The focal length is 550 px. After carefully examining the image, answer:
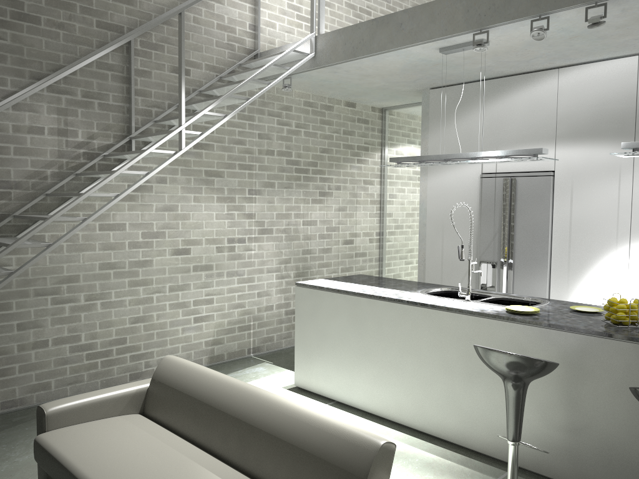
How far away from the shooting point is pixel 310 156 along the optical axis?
6593 millimetres

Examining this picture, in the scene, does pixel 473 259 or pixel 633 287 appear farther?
pixel 473 259

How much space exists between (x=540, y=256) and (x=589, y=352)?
2207 millimetres

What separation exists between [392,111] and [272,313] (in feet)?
10.3

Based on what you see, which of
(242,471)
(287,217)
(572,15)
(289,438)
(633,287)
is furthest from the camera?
(287,217)

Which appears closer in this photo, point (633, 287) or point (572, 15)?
point (572, 15)

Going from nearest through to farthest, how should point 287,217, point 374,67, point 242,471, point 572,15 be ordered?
point 242,471 → point 572,15 → point 374,67 → point 287,217

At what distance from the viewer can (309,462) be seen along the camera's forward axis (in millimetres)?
2438

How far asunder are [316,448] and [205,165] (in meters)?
3.74

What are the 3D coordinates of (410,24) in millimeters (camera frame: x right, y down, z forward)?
(742, -1756, 4520)

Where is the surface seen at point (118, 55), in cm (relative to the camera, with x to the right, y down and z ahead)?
(-178, -163, 490)

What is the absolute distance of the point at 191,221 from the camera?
5503 mm

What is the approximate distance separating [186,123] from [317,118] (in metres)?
2.55

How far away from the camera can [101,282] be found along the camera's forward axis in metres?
4.90

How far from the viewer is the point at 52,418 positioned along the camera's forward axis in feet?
10.1

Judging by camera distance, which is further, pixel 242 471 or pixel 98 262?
pixel 98 262

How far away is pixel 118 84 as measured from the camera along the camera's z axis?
4911 millimetres

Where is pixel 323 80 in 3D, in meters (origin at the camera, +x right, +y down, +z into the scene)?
(0.04, -1.68, 5.85)

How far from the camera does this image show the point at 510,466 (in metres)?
3.13

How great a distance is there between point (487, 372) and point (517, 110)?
9.53ft

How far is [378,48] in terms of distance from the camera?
4.76m

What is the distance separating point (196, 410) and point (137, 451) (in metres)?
0.37

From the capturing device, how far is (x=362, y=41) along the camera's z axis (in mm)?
4889
